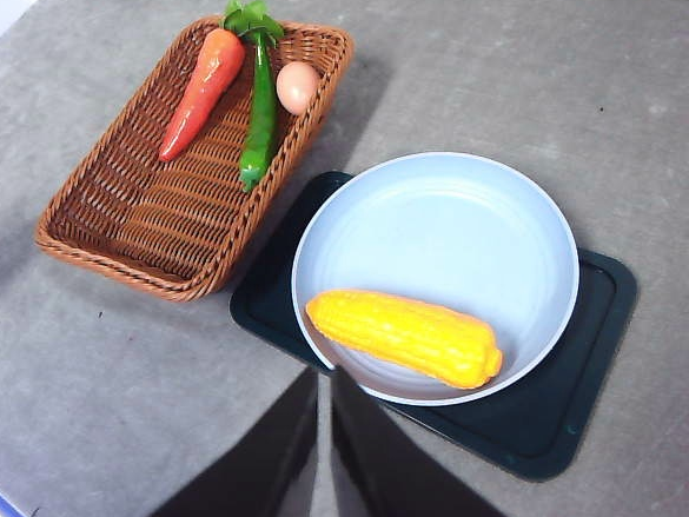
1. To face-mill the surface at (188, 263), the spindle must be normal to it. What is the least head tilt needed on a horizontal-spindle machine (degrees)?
87
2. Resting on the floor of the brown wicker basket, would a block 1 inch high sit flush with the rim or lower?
Yes
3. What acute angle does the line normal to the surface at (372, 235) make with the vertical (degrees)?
12
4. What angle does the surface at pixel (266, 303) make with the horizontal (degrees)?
1
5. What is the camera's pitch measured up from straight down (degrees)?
32
